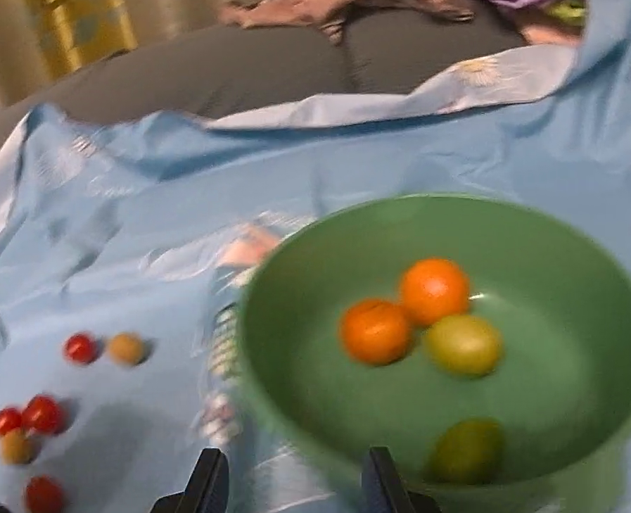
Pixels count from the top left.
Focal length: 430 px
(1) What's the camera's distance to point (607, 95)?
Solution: 0.479 m from the camera.
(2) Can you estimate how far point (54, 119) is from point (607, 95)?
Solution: ~0.801 m
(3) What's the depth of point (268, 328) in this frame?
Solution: Estimated at 0.227 m.
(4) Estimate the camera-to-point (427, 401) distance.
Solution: About 0.230 m from the camera.
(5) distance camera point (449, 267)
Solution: 0.267 m from the camera.
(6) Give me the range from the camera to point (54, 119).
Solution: Maybe 0.564 m.
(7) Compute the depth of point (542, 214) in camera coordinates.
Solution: Estimated at 0.241 m.
